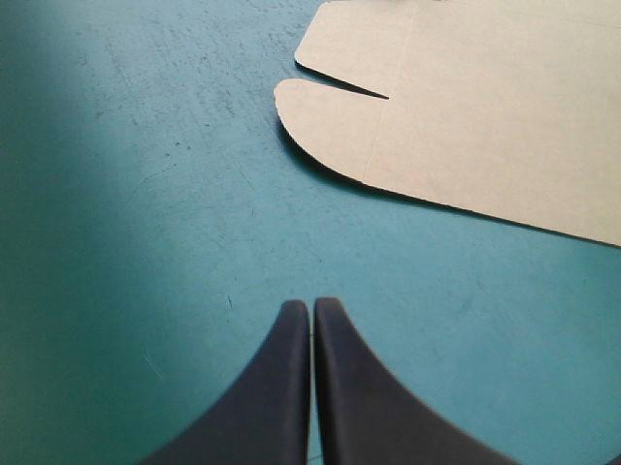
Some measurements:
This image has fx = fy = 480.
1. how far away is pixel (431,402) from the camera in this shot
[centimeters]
26.2 centimeters
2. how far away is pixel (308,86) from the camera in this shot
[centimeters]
42.9 centimeters
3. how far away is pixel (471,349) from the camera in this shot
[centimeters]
28.0 centimeters
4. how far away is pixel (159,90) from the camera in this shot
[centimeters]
42.6 centimeters
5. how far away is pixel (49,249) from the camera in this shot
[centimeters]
32.3 centimeters
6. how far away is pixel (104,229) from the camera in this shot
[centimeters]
33.3 centimeters
